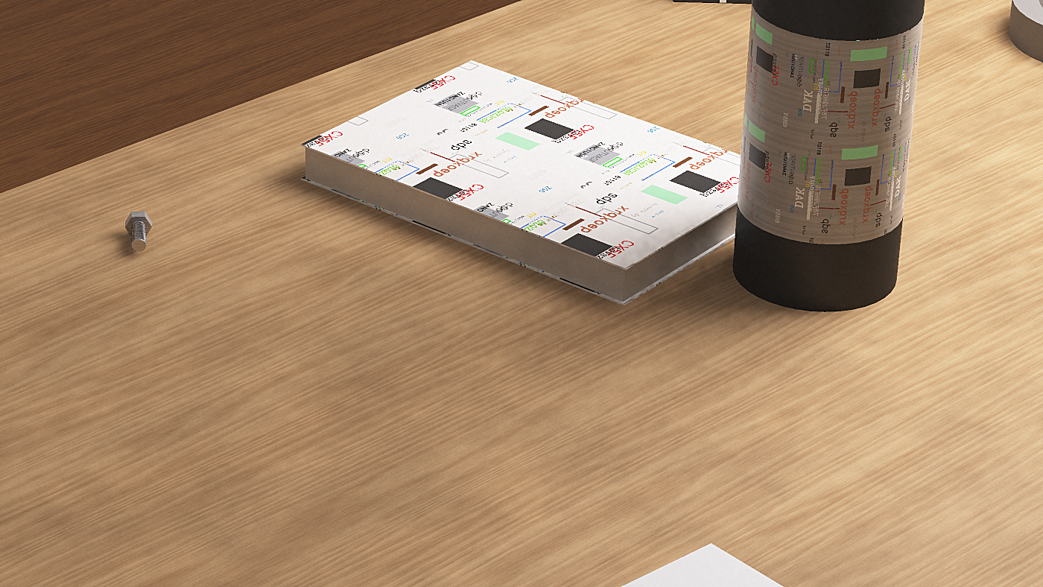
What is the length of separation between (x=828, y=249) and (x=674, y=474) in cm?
19.1

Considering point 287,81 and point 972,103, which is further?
point 287,81

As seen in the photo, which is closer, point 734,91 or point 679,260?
point 679,260

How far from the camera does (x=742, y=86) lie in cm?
191.2

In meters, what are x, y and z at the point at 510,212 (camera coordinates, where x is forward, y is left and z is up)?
(1.705, 0.006, 0.043)

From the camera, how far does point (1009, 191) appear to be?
1.798 m

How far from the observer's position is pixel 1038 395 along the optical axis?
62.78 inches

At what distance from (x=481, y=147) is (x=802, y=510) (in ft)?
1.219

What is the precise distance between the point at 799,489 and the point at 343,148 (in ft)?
1.276

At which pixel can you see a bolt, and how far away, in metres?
(138, 229), 1.701 metres

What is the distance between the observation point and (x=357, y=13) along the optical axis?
382.4 centimetres

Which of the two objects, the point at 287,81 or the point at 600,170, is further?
the point at 287,81

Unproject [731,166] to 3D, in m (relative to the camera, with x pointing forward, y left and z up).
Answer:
(1.764, -0.117, 0.071)

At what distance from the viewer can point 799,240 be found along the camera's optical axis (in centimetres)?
164.7

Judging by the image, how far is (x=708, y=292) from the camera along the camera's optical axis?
5.511 feet

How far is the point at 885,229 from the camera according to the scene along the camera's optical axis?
65.21 inches

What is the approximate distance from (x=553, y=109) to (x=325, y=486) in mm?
396

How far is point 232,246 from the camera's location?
170.8 centimetres
